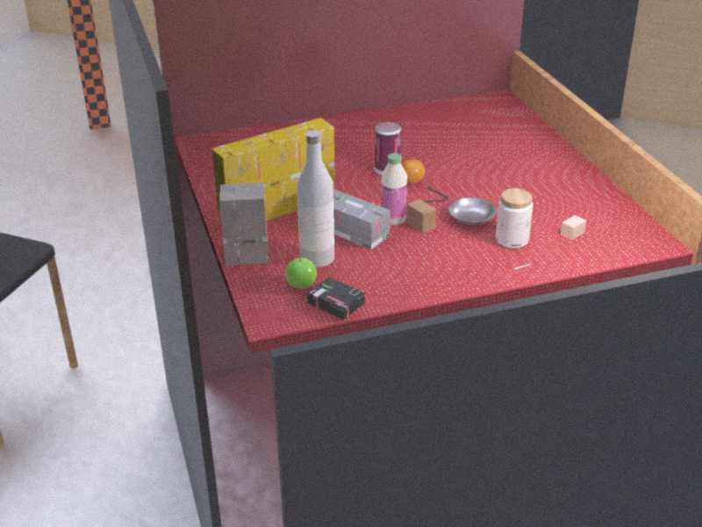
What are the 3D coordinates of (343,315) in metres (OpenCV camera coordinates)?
(-0.015, 0.104, 1.919)

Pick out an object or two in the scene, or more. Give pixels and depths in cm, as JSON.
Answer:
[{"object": "block", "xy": [573, 227], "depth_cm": 214.7}, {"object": "jar", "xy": [514, 218], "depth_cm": 209.1}]

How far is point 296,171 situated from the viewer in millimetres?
2227

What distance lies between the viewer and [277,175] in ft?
7.23

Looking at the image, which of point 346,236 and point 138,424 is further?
point 138,424

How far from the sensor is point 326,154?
2253mm

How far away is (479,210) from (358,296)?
0.48m

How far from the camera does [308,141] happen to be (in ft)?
6.39

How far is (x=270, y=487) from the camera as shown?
270.9 cm

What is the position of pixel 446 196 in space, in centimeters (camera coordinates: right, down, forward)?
(23.1, -16.3, 232.7)

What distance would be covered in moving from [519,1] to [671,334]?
1269mm

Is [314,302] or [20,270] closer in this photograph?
[314,302]

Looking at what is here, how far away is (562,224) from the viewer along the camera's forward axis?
2.17 metres

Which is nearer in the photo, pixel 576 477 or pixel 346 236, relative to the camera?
pixel 576 477

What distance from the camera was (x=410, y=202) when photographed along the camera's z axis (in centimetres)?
230.4

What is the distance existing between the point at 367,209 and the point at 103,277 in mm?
1734

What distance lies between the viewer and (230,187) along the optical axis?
2047 mm

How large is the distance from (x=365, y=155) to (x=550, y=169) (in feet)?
1.57
